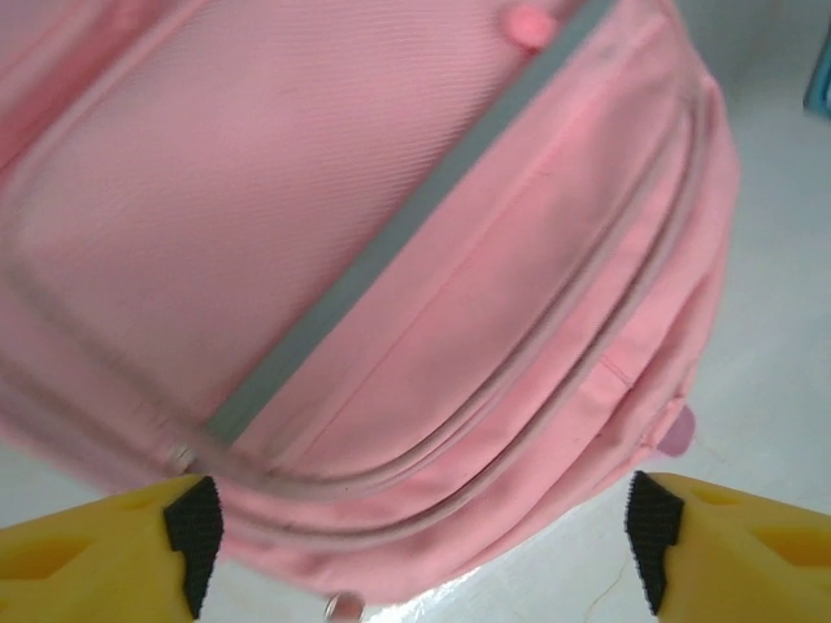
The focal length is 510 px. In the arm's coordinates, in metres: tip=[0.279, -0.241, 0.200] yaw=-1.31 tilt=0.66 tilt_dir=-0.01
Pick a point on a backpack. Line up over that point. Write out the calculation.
Backpack: at (373, 265)
Where the gripper would land: (382, 454)
Error right in the image ~ -0.004 m
Error up in the image ~ 0.059 m
Image right, in the arm's axes = (cos(yaw), sin(yaw)) = (cos(-1.31), sin(-1.31)) = (0.258, -0.966)
Image up, in the arm's axes = (-sin(yaw), cos(yaw)) = (0.966, 0.258)
Move = error right * image right + error up * image up = -0.004 * (0.258, -0.966) + 0.059 * (0.966, 0.258) = (0.056, 0.019) m
New position = tip + move = (0.279, -0.241) + (0.056, 0.019) = (0.335, -0.222) m
Length of the move = sqrt(0.056**2 + 0.019**2) = 0.059 m
Lined up already (within 0.02 m)? 0.059 >= 0.02, so no
